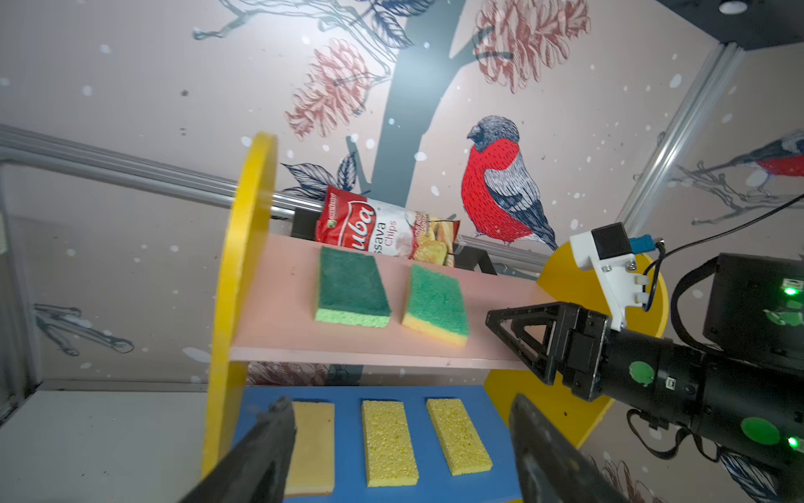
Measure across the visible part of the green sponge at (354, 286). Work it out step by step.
True size ≈ 7.1 cm
Edges: (317, 283), (384, 290)
Size in the image = sqrt((384 - 317)^2 + (290 - 283)^2) = 67 px
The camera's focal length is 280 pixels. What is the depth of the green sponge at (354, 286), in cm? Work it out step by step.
Distance from the camera = focal length * true size / size in the image = 280 * 7.1 / 67 = 29.7 cm
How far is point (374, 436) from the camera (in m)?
0.450
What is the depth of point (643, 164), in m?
0.693
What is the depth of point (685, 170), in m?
0.643
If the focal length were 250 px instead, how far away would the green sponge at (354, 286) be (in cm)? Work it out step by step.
Distance from the camera = focal length * true size / size in the image = 250 * 7.1 / 67 = 26.5 cm
